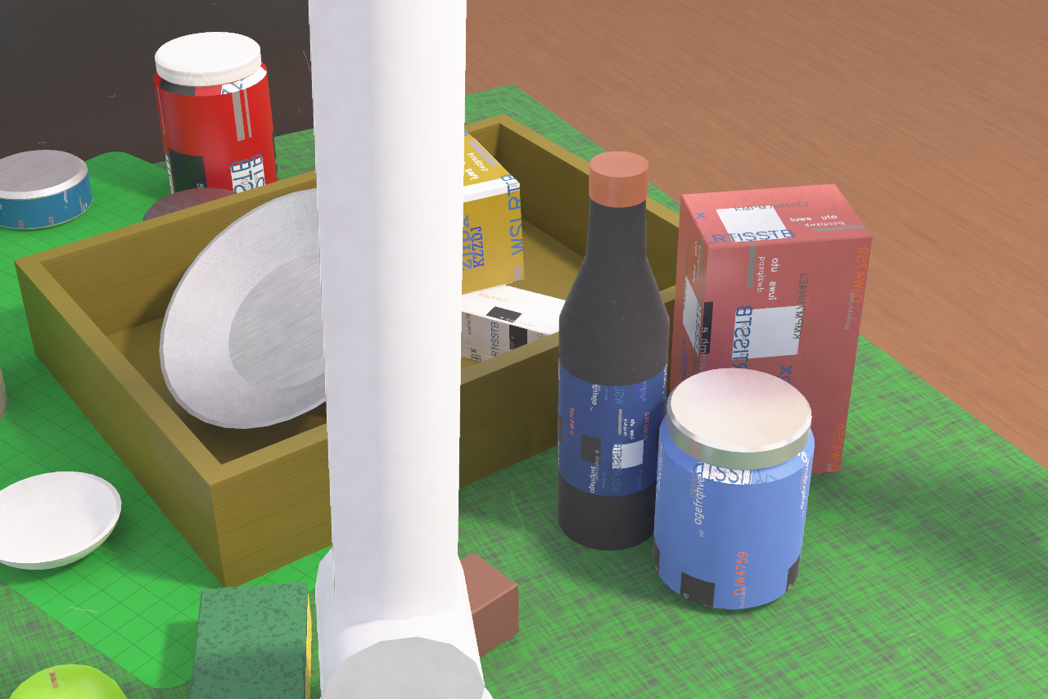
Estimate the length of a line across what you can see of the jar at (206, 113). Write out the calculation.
Physical span ~ 8.7 cm
Opposite edges: (160, 119), (270, 107)
Span in the image = sqrt((270 - 160)**2 + (119 - 107)**2) = 111 px
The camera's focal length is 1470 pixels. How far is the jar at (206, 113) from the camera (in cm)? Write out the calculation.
Depth = focal length * physical span / span in the image = 1470 * 8.7 / 111 = 115.2 cm
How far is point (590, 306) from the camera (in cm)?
77.0
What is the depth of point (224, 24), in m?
1.42
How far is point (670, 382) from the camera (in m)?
0.93
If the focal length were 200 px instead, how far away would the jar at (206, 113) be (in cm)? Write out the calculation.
Depth = focal length * physical span / span in the image = 200 * 8.7 / 111 = 15.7 cm
